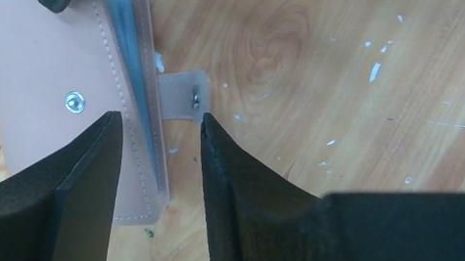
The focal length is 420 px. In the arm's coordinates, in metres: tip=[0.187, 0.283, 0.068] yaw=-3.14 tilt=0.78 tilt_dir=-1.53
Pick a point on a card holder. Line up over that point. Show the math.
Card holder: at (67, 60)
Spot straight below the gripper: (166, 99)
Gap right in the picture ≈ -0.039 m
Gap up in the picture ≈ 0.020 m
Picture right, in the arm's axes = (cos(yaw), sin(yaw)) = (cos(-3.14), sin(-3.14)) = (-1.000, -0.002)
Picture up, in the arm's axes = (-sin(yaw), cos(yaw)) = (0.002, -1.000)
Move = gap right × picture right + gap up × picture up = -0.039 × (-1.000, -0.002) + 0.020 × (0.002, -1.000) = (0.039, -0.020) m
New position = tip + move = (0.187, 0.283) + (0.039, -0.020) = (0.226, 0.263) m
Length of the move = √(0.039² + (-0.020)²) = 0.044 m
Lined up to begin with (within 0.02 m)? 0.044 ≥ 0.02, so no
